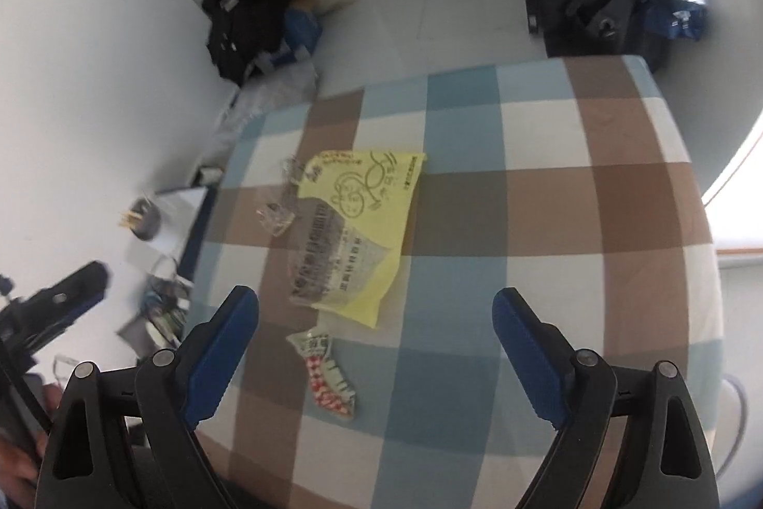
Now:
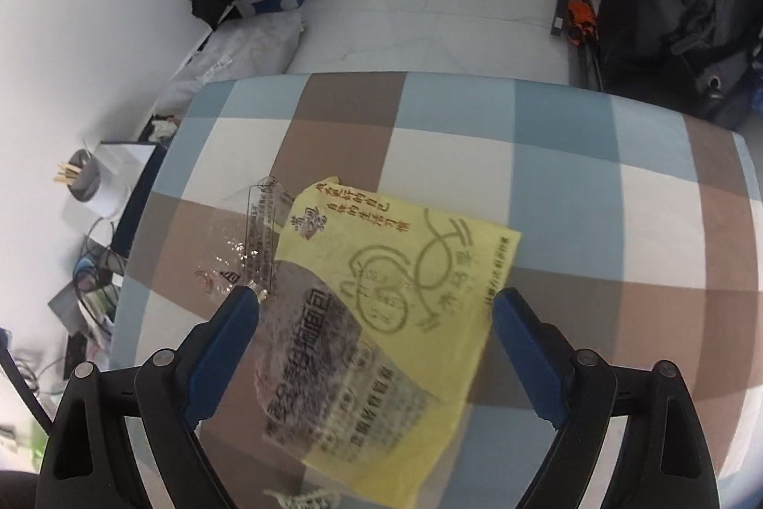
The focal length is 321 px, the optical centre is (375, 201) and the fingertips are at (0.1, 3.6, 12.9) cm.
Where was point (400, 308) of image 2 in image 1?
[360, 201]
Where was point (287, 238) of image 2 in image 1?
[303, 185]
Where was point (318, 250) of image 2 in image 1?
[319, 185]
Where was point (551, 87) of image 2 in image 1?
[456, 72]
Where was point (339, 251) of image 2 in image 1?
[329, 182]
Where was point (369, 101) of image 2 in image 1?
[345, 109]
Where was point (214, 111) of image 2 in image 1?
[254, 135]
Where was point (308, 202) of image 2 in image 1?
[313, 164]
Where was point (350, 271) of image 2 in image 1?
[335, 190]
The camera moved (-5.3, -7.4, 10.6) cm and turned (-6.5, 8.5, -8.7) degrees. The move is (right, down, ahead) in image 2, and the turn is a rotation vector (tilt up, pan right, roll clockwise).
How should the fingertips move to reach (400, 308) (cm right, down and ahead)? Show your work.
In image 1: (360, 201)
Lens distortion: small
With the camera's turn undone = (360, 201) rotated by (6.5, -8.5, 8.7) degrees = (314, 158)
Shift in y = 158 - 308 = -150 px
Pixels from centre = 158 - 201 = -43 px
Depth = (focal length * move down - pixels from centre * move ahead) / shift = (321 * (-7.4) - (-43) * 10.6) / (-150) = (-2375.4 - (-455.8)) / (-150) = -1919.6 / (-150) = 12.8 cm
Right of the camera ≈ 1.0 cm
Down from the camera ≈ 4.5 cm
From the fingertips = (right, down, depth) - fingertips = (1.0, 4.5, 12.8) - (0.1, 3.6, 12.9) = (0.9, 0.9, -0.1) cm
Is that point where the fingertips would close? yes
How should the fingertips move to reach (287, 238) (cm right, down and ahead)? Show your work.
In image 1: (303, 185)
Lens distortion: small
With the camera's turn undone = (303, 185) rotated by (6.5, -8.5, 8.7) degrees = (256, 131)
Shift in y = 131 - 238 = -107 px
Pixels from centre = 131 - 201 = -70 px
Depth = (focal length * move down - pixels from centre * move ahead) / shift = (321 * (-7.4) - (-70) * 10.6) / (-107) = (-2375.4 - (-742)) / (-107) = -1633.4 / (-107) = 15.3 cm
Right of the camera = (x - centre x) * depth / focal length = (287 - 375) * 15.3 / 321 = -4.2 cm
Down from the camera = (y - centre y) * depth / focal length = (238 - 201) * 15.3 / 321 = 1.8 cm
From the fingertips = (right, down, depth) - fingertips = (-4.2, 1.8, 15.3) - (0.1, 3.6, 12.9) = (-4.3, -1.8, 2.4) cm
Is that point where the fingertips would close? no
